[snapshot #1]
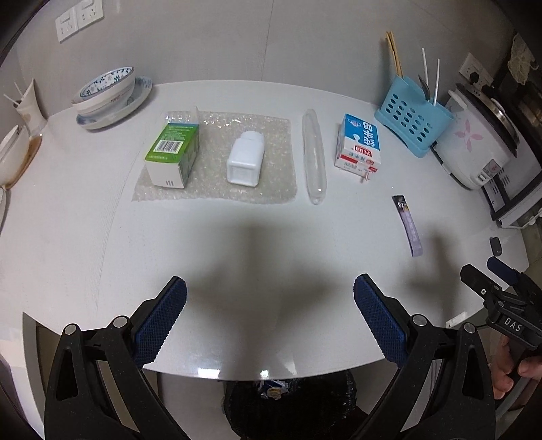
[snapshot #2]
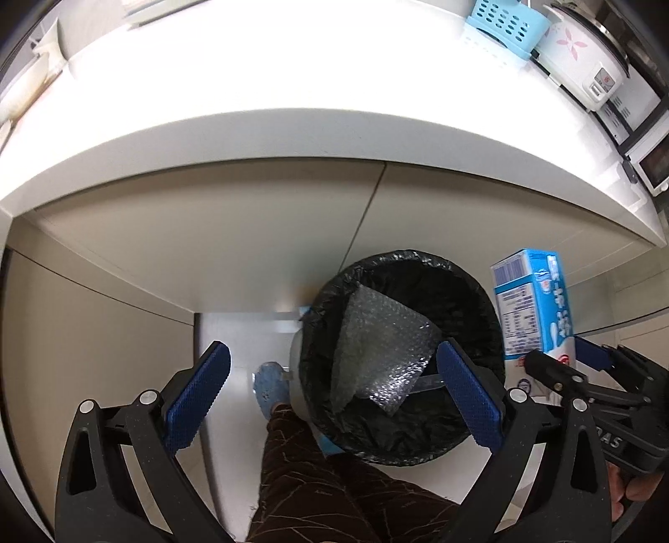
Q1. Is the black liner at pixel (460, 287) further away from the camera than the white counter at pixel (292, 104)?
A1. yes

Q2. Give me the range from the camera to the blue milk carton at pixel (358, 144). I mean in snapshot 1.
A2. roughly 28.7 centimetres

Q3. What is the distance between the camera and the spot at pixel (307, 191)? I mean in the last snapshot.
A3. roughly 21.1 centimetres

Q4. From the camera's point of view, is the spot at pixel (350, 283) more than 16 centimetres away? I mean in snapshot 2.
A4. yes

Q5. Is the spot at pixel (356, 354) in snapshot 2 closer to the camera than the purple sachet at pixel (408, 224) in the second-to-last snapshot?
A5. no

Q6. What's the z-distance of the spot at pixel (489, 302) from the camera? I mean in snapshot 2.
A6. roughly 32.0 centimetres

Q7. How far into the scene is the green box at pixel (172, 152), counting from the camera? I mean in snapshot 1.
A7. roughly 21.4 centimetres

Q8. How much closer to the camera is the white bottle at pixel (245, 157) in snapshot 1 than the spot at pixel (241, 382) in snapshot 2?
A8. 59.7 centimetres

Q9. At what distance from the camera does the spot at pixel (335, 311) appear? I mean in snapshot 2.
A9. roughly 31.6 centimetres

